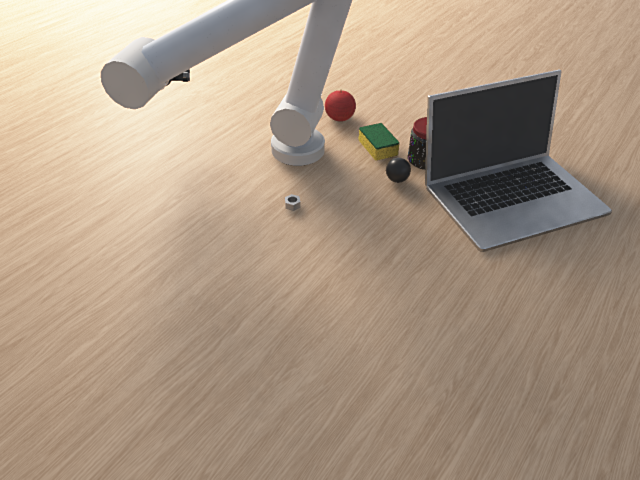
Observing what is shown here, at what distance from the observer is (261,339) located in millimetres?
1000

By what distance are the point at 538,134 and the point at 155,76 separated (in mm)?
859

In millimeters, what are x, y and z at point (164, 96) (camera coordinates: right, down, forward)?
(-428, -395, 1598)

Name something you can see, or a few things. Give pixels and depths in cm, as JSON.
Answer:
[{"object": "laptop", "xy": [502, 162], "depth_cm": 135.0}, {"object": "sponge", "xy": [378, 141], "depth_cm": 138.1}]

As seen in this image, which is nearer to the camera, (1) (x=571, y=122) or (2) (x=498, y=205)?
(2) (x=498, y=205)

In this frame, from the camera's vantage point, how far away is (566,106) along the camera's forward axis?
1.585 meters

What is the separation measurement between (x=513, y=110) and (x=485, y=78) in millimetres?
449

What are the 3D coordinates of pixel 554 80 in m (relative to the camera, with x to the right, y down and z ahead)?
(0.522, -0.355, 1.292)

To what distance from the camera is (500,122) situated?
4.241 feet

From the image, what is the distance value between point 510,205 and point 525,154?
184mm

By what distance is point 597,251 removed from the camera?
116.9 cm

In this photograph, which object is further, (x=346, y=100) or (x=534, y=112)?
(x=346, y=100)

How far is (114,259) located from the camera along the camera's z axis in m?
1.136

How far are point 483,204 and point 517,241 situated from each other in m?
0.117

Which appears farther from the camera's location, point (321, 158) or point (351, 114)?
point (351, 114)

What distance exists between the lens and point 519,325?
1.029 meters

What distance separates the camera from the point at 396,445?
0.861 meters

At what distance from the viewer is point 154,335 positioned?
3.291 ft
